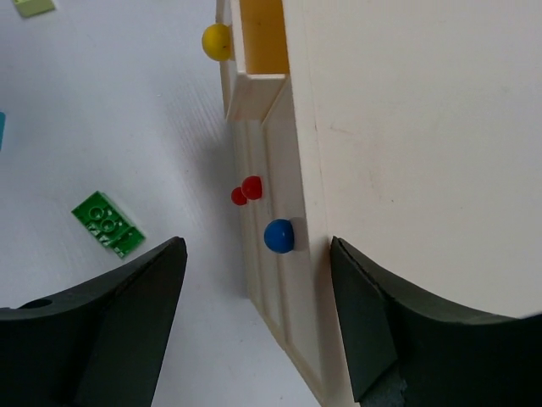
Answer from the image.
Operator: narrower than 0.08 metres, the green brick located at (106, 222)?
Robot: Yes
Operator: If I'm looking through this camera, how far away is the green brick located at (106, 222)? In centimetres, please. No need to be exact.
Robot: About 32 centimetres
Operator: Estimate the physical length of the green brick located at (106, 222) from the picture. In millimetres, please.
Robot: About 66 millimetres
